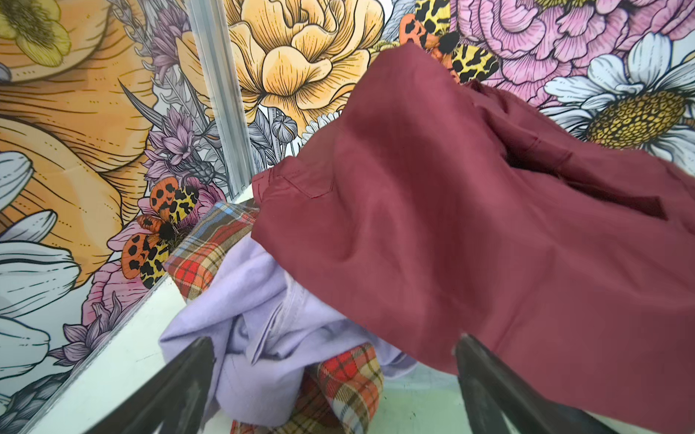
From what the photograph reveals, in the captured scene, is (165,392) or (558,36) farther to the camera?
(558,36)

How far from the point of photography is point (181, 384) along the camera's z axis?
0.242 feet

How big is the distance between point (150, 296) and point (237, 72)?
35.7 centimetres

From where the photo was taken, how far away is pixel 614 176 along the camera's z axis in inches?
7.29

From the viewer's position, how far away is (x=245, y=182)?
0.513 metres

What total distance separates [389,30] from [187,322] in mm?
414

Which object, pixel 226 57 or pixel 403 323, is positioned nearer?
pixel 403 323

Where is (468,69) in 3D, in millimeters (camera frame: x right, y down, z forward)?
(179, -207, 375)

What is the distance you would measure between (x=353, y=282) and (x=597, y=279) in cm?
10.2

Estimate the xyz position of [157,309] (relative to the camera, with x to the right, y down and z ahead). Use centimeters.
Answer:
(-20.7, 9.4, 26.4)

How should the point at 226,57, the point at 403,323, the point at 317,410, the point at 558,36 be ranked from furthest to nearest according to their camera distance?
the point at 226,57, the point at 558,36, the point at 317,410, the point at 403,323

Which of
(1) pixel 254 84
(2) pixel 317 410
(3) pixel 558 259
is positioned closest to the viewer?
(3) pixel 558 259

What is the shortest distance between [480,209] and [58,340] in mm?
390

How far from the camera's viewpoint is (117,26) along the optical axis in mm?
256

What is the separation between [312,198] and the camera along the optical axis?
7.41 inches

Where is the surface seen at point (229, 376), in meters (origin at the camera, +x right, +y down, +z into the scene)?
(-0.071, 0.089, 0.149)

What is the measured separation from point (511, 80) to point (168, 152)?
508mm

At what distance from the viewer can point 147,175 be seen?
0.314 metres

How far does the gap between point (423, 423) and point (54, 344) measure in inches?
13.84

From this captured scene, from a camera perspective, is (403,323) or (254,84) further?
(254,84)

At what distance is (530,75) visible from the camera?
14.49 inches

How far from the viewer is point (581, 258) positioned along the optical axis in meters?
0.106

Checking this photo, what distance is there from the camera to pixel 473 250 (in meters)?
0.118
